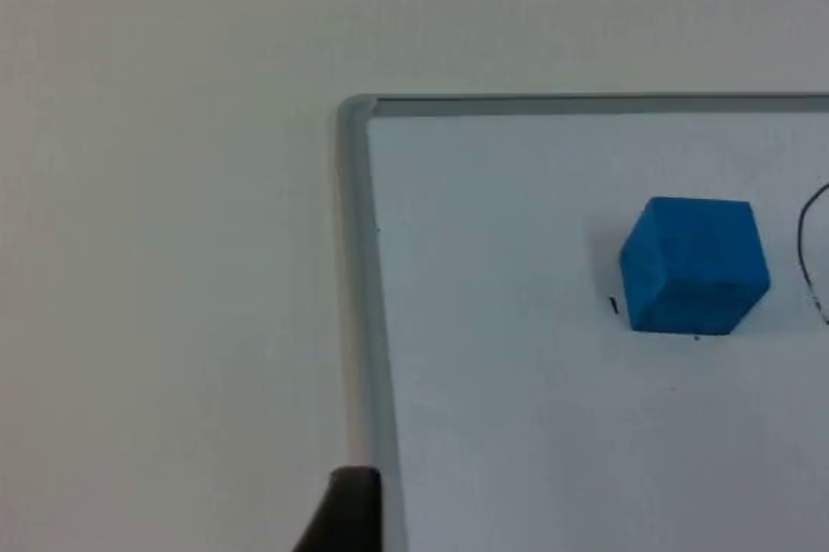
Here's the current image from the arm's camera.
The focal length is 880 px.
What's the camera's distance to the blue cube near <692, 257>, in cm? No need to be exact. 42
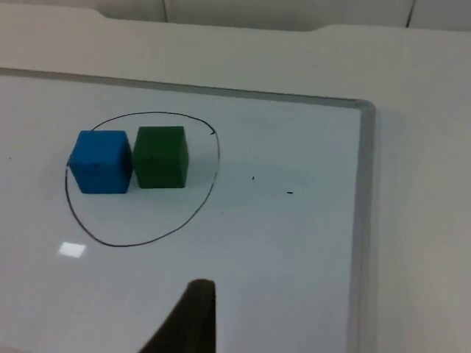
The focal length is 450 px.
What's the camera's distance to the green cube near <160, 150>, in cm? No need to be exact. 47
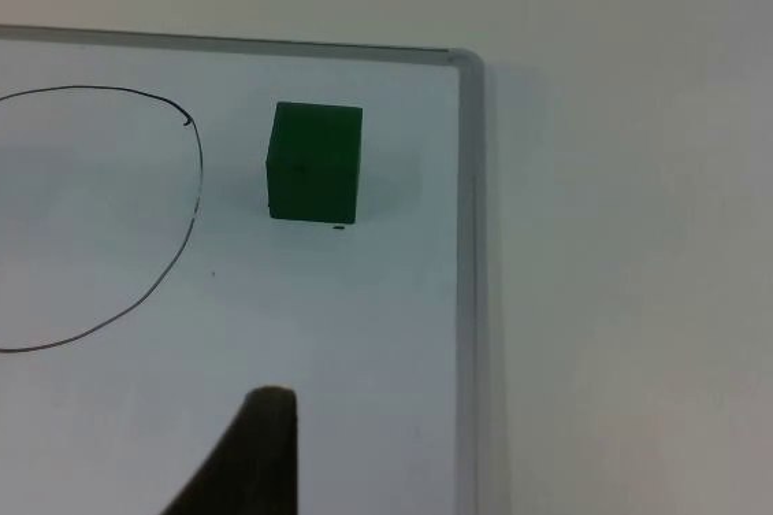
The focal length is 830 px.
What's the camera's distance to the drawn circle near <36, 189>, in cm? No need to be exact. 51
